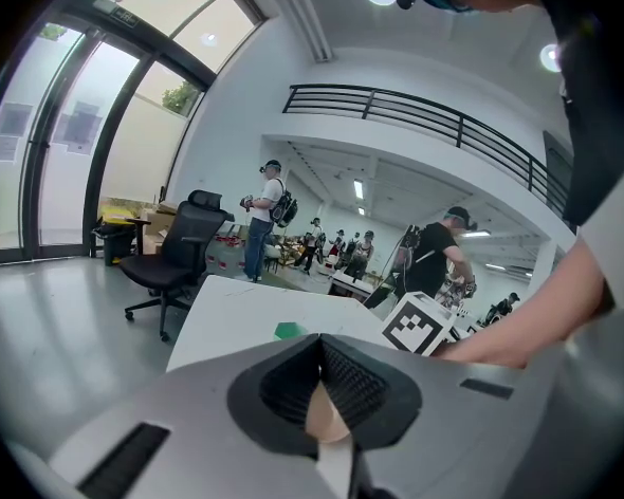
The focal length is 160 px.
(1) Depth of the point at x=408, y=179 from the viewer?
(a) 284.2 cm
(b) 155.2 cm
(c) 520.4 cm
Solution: a
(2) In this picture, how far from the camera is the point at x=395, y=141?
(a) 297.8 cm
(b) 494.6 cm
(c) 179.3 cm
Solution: c
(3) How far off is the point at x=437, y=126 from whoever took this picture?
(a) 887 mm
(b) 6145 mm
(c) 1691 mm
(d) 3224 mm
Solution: c
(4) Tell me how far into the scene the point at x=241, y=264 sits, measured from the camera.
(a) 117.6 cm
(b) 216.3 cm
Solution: b
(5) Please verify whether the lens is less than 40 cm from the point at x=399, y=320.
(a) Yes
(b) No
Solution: a
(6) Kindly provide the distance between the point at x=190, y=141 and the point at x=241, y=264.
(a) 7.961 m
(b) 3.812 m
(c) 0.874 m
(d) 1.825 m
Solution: d
